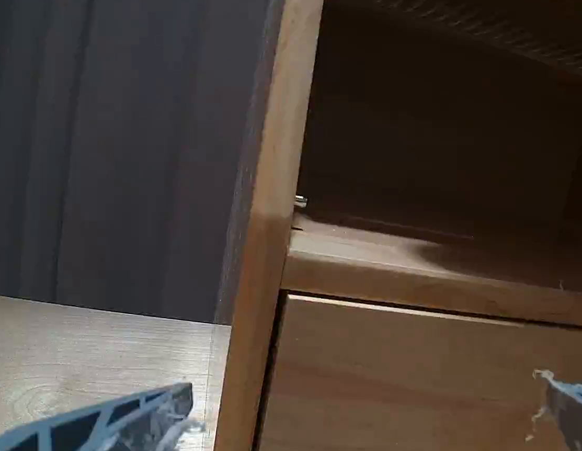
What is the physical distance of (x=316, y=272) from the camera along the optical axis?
0.572ft

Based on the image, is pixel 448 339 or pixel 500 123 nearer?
pixel 448 339

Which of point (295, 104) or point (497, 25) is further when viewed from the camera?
point (497, 25)

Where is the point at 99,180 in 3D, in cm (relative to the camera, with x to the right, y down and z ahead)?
(-33.9, -8.0, 93.1)

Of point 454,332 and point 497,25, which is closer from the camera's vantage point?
point 454,332

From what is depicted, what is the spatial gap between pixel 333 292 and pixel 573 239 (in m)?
0.47

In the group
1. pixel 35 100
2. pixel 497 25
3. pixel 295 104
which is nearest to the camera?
pixel 295 104

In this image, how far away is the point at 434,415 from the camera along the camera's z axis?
0.615 ft

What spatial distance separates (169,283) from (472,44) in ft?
2.39

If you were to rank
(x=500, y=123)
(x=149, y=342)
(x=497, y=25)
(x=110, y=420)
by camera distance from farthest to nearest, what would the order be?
(x=500, y=123), (x=149, y=342), (x=497, y=25), (x=110, y=420)

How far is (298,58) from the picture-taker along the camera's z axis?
174mm

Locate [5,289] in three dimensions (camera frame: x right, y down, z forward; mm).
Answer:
(-515, 111, 933)

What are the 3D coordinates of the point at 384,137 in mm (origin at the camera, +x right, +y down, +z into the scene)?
(95, -94, 528)

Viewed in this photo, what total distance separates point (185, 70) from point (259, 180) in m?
0.82

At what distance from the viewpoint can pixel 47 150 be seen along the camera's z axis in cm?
91.2

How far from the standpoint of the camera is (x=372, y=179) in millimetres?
535

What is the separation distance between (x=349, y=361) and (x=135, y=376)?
0.895 feet

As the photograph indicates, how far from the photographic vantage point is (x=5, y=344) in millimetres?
415

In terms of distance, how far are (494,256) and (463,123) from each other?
32.9cm

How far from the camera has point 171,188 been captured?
0.95 metres

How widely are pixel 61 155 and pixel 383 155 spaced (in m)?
0.63

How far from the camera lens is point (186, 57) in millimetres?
925

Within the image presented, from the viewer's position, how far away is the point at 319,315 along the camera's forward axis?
17.4cm
